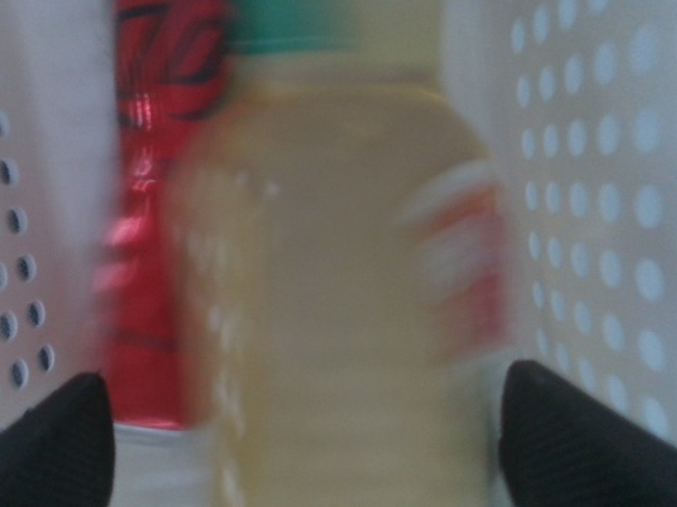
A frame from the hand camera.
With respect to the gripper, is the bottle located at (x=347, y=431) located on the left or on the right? right
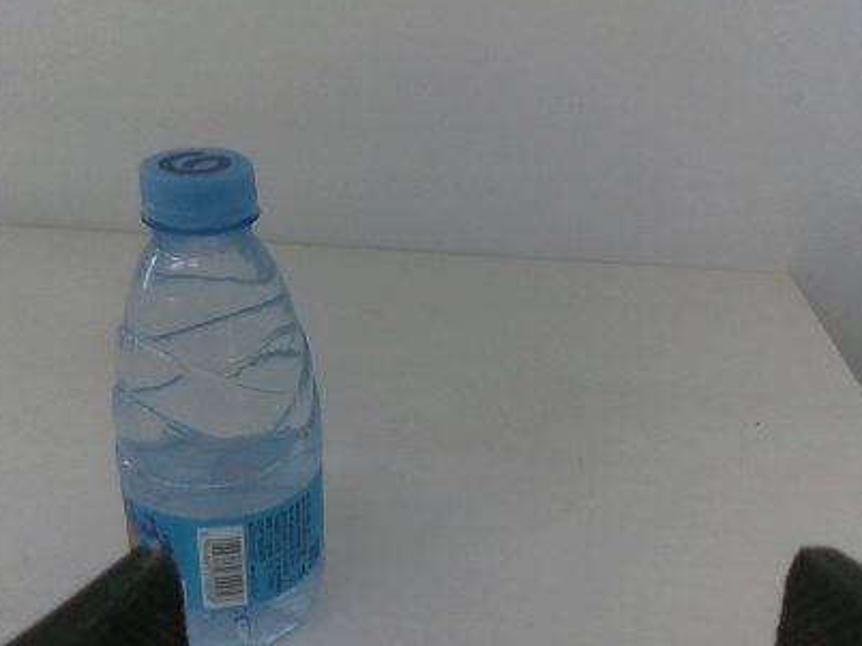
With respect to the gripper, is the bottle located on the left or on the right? left
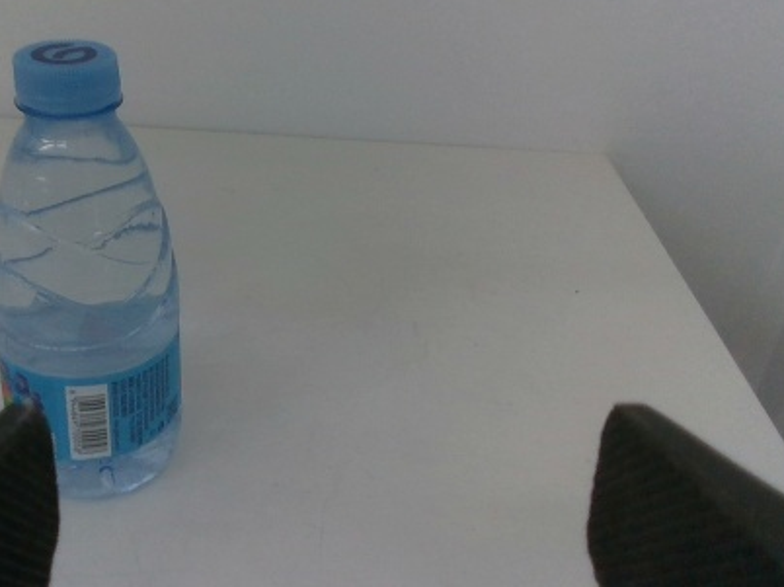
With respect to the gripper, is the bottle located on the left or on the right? left
